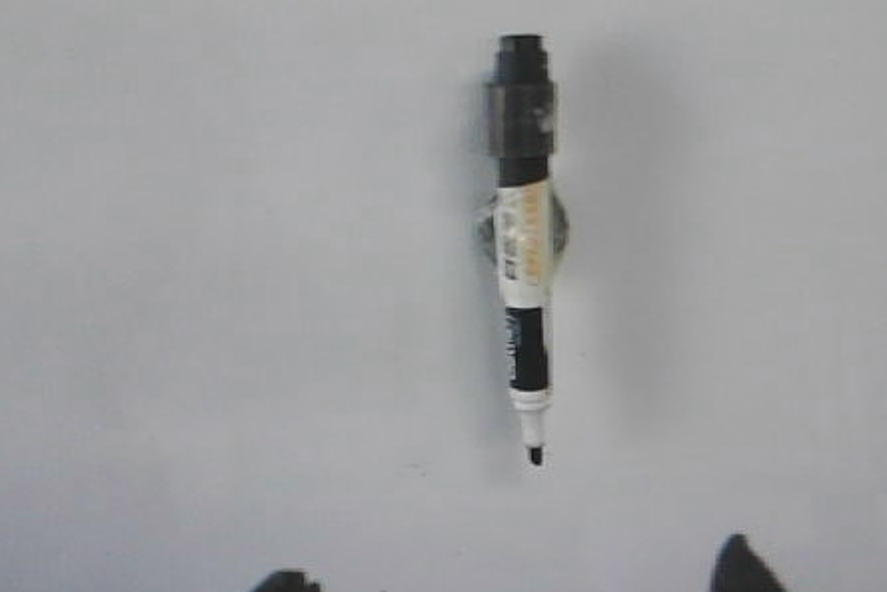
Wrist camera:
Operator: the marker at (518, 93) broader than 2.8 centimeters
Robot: nope
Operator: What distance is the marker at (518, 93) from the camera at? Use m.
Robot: 0.282 meters
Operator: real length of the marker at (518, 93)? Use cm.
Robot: 12.5 centimeters
